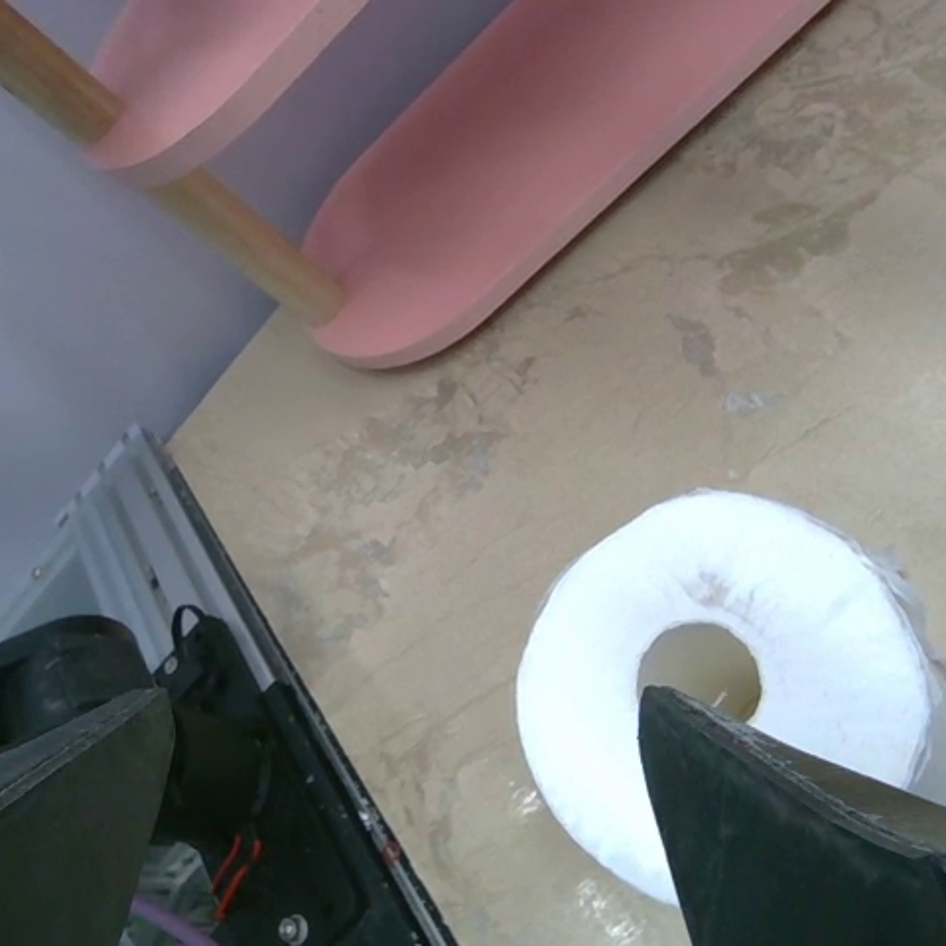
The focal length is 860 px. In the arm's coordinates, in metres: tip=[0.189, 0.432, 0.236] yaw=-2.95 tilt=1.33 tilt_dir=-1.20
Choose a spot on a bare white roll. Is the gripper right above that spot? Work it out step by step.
Bare white roll: pixel (724, 560)
Spot straight below the gripper: (765, 840)
Offset right in the picture ≈ 0.031 m (measured in the arm's xy plane; from this camera angle, the point appears left of the landing spot)
Offset up in the picture ≈ 0.061 m
Picture right, in the arm's axes = (cos(yaw), sin(yaw)) = (cos(-2.95), sin(-2.95)) = (-0.982, -0.190)
Picture up, in the arm's axes = (-sin(yaw), cos(yaw)) = (0.190, -0.982)
Move = offset right × picture right + offset up × picture up = 0.031 × (-0.982, -0.190) + 0.061 × (0.190, -0.982) = (-0.019, -0.066) m
New position = tip + move = (0.189, 0.432) + (-0.019, -0.066) = (0.170, 0.366) m
Length of the move = √((-0.019)² + (-0.066)²) = 0.069 m
Lined up (within 0.02 m)? 0.069 ≥ 0.02, so no
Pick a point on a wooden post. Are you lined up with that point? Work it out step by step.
Wooden post: pixel (56, 69)
Spot straight below the gripper: (765, 840)
Offset right in the picture ≈ -0.166 m
Offset up in the picture ≈ 0.299 m
Picture right, in the arm's axes = (cos(yaw), sin(yaw)) = (cos(-2.95), sin(-2.95)) = (-0.982, -0.190)
Picture up, in the arm's axes = (-sin(yaw), cos(yaw)) = (0.190, -0.982)
Move = offset right × picture right + offset up × picture up = -0.166 × (-0.982, -0.190) + 0.299 × (0.190, -0.982) = (0.220, -0.262) m
New position = tip + move = (0.189, 0.432) + (0.220, -0.262) = (0.409, 0.170) m
Length of the move = √(0.220² + (-0.262)²) = 0.342 m
Lined up (within 0.02 m)? 0.342 ≥ 0.02, so no
